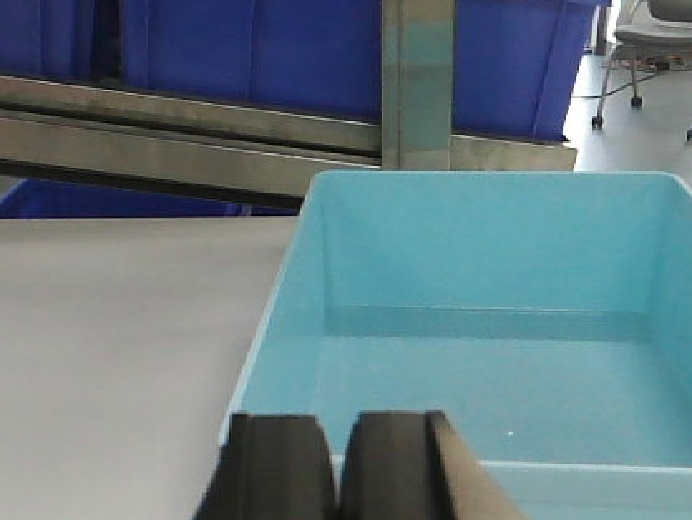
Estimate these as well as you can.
depth difference (the surface at (238, 308) farther than the surface at (583, 382)) (m) = 0.096
the surface at (604, 422) camera range (m) = 0.468
lens-to-surface at (633, 429) distance (m) = 0.462
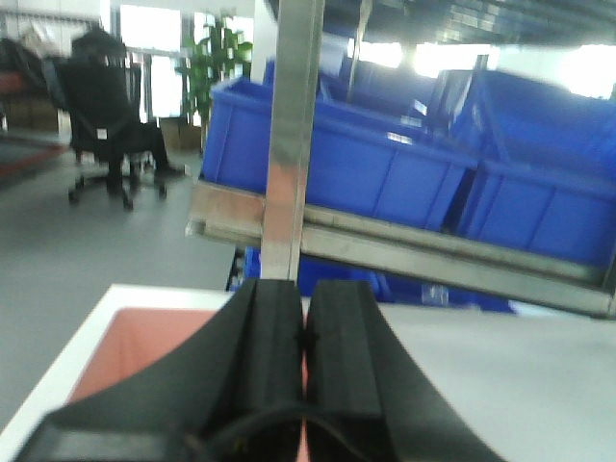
depth difference (the surface at (291, 19) farther than the surface at (192, 399)) (m) = 0.633
the salmon-pink tub at pixel (136, 347) camera range (m) = 0.508
lens-to-surface at (541, 366) distance (m) = 0.822
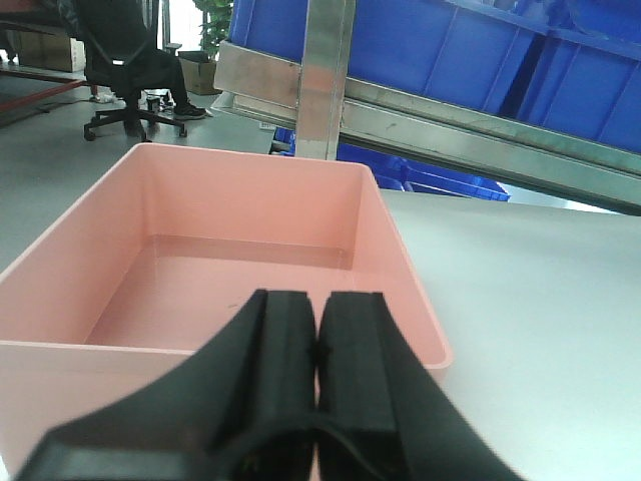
depth difference (the pink box at pixel (251, 214) farther than the surface at (419, 381)) (m) = 0.444
the surface at (266, 245) camera range (m) = 0.537
lens-to-surface at (439, 253) distance (m) = 0.603
